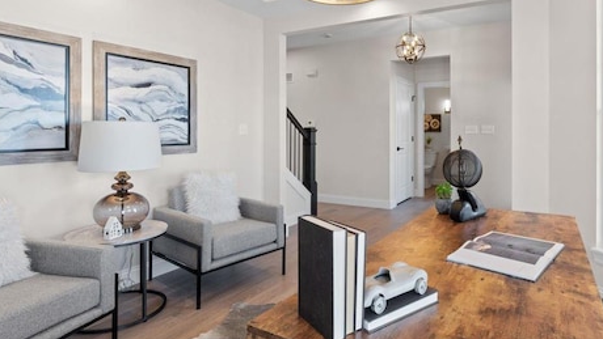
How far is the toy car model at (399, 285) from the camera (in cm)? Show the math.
Endpoints: (363, 305), (427, 274)
True size: about 19.0 cm
Size in the image = sqrt((427 - 363)^2 + (305 - 274)^2) = 71 px
Focal length: about 390 px
Distance = focal length * true size / size in the image = 390 * 19.0 / 71 = 104.4 cm
